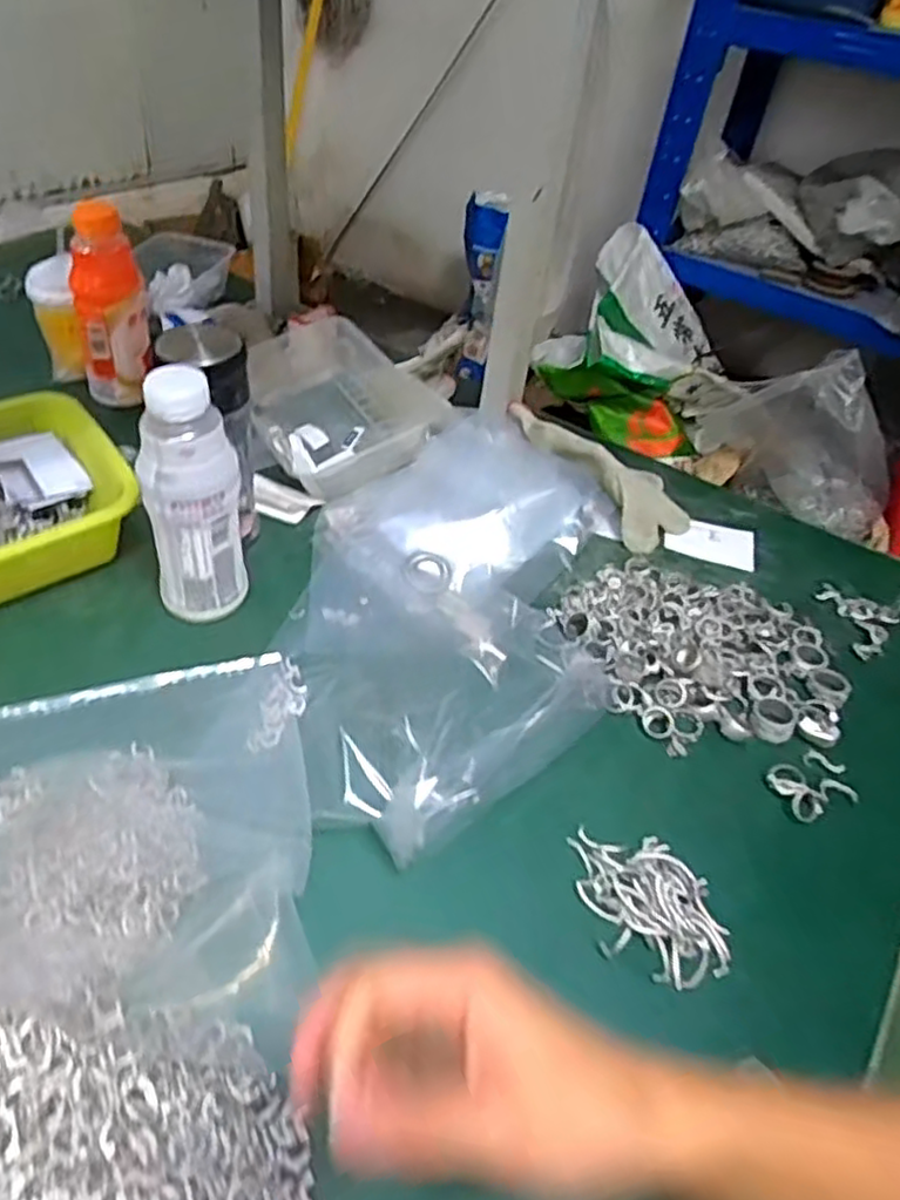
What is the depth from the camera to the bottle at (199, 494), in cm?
55.3
